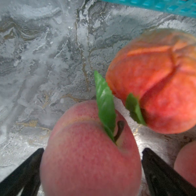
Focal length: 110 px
| the pink peach at (86, 169) left/right from fingers | Left 5 millimeters |
